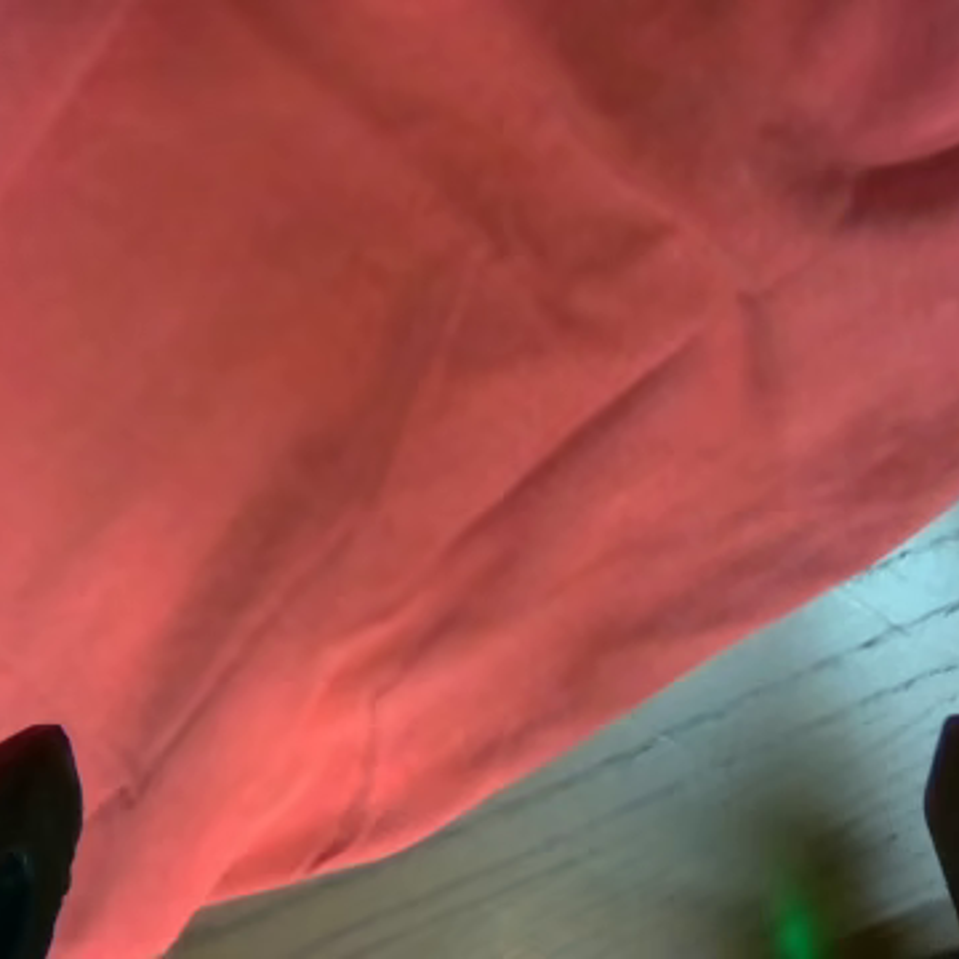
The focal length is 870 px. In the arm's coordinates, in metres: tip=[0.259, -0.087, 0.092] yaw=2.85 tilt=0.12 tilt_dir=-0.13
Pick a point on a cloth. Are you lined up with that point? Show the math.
Cloth: at (305, 368)
Where the gripper would land: (557, 428)
Offset right in the picture ≈ -0.056 m
Offset up in the picture ≈ 0.011 m
Picture right, in the arm's axes = (cos(yaw), sin(yaw)) = (cos(2.85), sin(2.85)) = (-0.958, 0.287)
Picture up, in the arm's axes = (-sin(yaw), cos(yaw)) = (-0.287, -0.958)
Move = offset right × picture right + offset up × picture up = -0.056 × (-0.958, 0.287) + 0.011 × (-0.287, -0.958) = (0.050, -0.027) m
New position = tip + move = (0.259, -0.087) + (0.050, -0.027) = (0.309, -0.114) m
Length of the move = √(0.050² + (-0.027)²) = 0.057 m
Lined up (within 0.02 m)? 0.057 ≥ 0.02, so no
